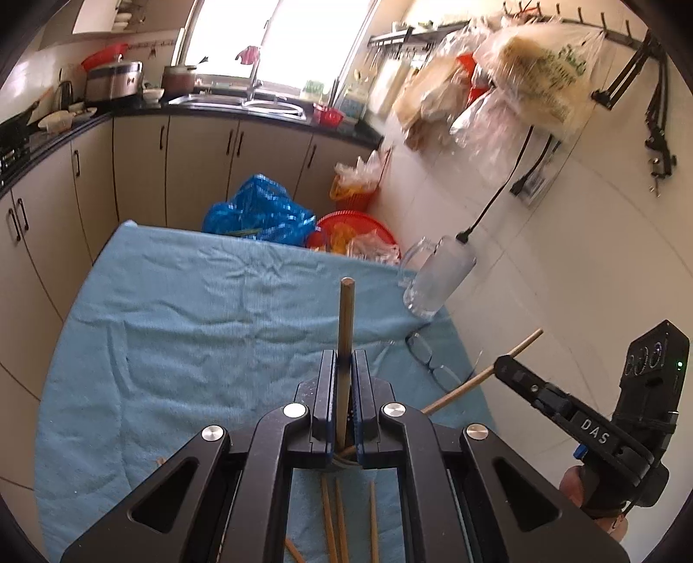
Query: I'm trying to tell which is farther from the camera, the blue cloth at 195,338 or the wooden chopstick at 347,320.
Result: From the camera's viewpoint, the farther of the blue cloth at 195,338 and the wooden chopstick at 347,320 is the blue cloth.
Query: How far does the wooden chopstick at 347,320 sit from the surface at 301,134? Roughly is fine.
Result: In the real scene, the surface at 301,134 and the wooden chopstick at 347,320 are separated by 1259 mm, point to point.
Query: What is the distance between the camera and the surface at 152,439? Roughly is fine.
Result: The range from the camera to the surface at 152,439 is 201 mm.
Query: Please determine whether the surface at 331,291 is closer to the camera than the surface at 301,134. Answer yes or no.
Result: yes
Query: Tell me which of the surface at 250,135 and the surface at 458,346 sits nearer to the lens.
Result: Of the surface at 458,346 and the surface at 250,135, the one nearer the lens is the surface at 458,346.
